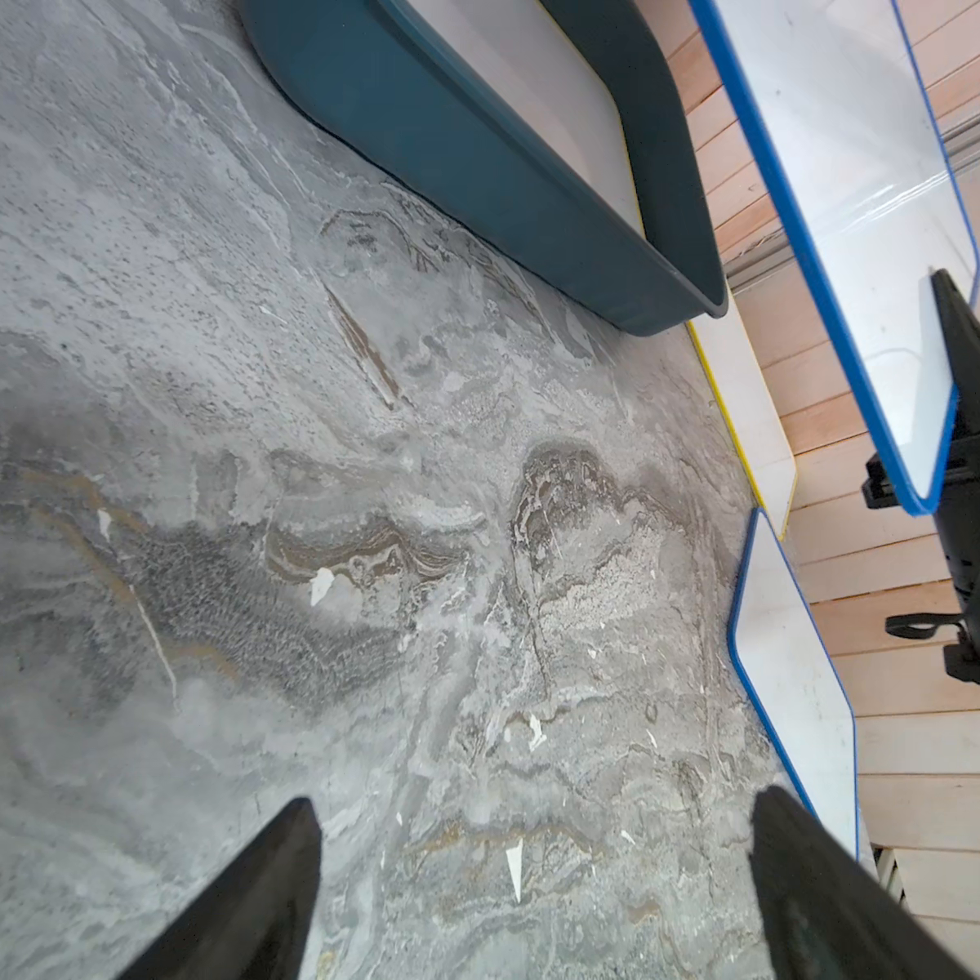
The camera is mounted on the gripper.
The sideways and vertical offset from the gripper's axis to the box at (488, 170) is 23 mm to the left and 101 mm up.
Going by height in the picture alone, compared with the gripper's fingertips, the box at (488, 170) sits higher.
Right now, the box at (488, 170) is 248 mm from the gripper tips.
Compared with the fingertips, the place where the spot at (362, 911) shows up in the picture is lower.
